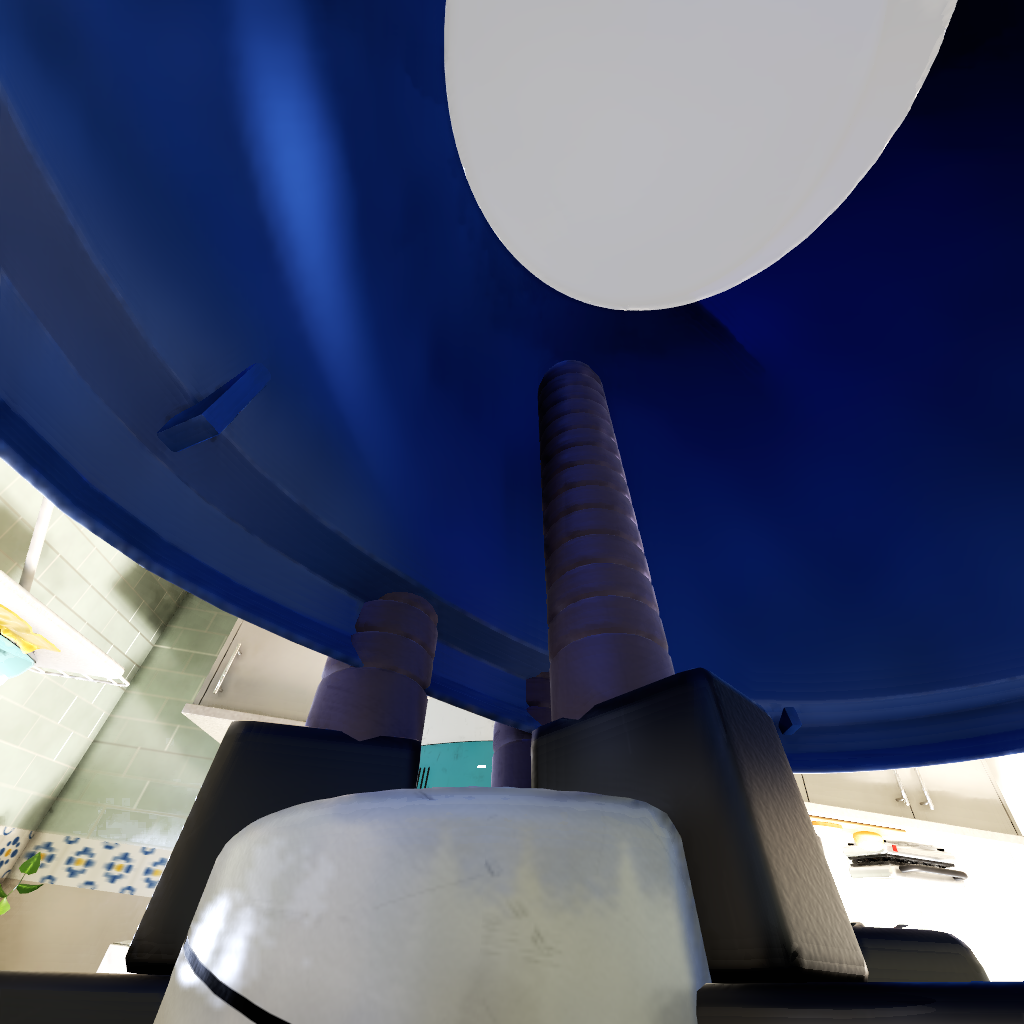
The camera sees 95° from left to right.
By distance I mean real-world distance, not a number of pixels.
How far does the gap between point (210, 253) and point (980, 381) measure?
0.228 meters

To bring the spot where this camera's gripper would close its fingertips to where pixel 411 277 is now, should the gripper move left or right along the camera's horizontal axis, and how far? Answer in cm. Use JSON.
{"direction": "left", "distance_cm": 2.7}

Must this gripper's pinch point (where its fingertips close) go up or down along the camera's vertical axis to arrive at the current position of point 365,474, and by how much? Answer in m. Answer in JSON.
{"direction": "down", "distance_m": 0.019}

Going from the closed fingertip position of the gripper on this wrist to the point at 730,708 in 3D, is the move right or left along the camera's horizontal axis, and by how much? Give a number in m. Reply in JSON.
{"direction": "right", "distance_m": 0.021}

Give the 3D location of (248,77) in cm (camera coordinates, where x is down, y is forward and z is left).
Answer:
(-6.4, 6.9, 3.9)

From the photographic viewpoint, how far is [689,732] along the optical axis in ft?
0.147

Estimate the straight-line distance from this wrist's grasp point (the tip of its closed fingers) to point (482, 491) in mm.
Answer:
37

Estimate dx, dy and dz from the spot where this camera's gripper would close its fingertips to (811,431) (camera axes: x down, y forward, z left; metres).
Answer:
(-0.006, 0.047, -0.119)

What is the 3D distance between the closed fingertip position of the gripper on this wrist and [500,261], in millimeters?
142

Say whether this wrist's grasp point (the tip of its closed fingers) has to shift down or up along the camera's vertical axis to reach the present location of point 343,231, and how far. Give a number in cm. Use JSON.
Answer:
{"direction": "up", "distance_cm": 3.1}

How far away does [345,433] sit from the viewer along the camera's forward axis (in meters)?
0.076

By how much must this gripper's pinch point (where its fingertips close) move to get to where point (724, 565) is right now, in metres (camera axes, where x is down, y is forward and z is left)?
(0.042, 0.005, -0.065)

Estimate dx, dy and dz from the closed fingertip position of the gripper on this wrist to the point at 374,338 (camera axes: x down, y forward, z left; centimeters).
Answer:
(-1.0, -4.4, 2.8)

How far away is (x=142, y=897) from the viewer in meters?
1.596

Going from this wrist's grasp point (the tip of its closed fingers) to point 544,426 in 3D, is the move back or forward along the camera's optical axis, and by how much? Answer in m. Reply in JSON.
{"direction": "back", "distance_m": 0.035}

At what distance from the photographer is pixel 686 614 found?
4.95 inches

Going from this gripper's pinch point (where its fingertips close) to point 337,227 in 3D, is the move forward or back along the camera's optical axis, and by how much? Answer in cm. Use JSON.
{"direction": "back", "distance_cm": 4.7}

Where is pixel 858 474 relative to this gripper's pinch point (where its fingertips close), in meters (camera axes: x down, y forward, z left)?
(0.012, 0.028, -0.123)

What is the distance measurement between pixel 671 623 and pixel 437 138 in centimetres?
21.0
